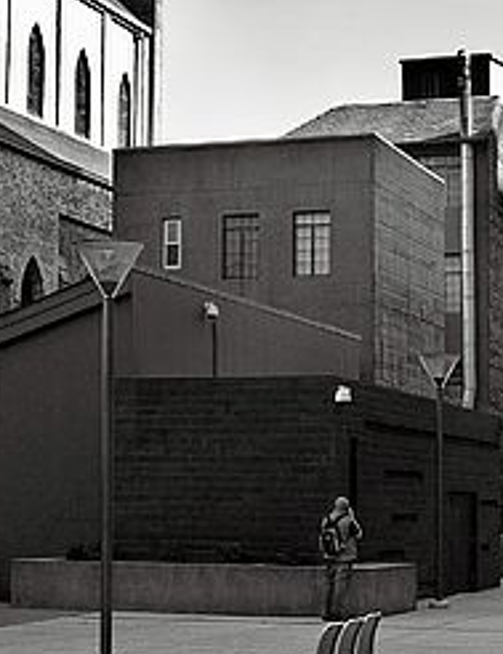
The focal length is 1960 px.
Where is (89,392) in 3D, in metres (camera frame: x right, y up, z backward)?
(-2.75, -1.10, -33.09)

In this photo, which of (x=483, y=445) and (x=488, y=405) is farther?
(x=488, y=405)

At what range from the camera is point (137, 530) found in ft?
104

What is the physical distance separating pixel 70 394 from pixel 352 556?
24.9 ft

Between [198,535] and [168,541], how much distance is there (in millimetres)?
479

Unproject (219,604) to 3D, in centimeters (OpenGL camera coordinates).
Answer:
(-48, -415, -2918)

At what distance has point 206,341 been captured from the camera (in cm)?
3512

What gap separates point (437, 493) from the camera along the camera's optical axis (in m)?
33.8

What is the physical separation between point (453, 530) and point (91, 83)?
103ft

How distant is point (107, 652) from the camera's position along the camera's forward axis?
18.5 metres

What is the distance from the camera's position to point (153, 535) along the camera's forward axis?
103 ft

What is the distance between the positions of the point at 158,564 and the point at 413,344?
772 inches

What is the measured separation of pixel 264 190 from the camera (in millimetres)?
45135

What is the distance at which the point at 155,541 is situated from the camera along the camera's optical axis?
31.5 meters

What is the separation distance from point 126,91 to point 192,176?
24077 millimetres

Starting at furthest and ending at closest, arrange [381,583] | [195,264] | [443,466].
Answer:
[195,264], [443,466], [381,583]

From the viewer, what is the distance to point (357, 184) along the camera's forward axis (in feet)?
145

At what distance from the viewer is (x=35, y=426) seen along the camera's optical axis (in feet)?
110

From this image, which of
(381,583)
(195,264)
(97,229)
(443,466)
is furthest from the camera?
(97,229)

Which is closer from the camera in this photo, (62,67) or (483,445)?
(483,445)

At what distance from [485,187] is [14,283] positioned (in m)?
15.8

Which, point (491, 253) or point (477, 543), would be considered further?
point (491, 253)

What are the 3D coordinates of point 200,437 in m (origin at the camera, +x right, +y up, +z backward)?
(-0.81, -1.77, -31.42)
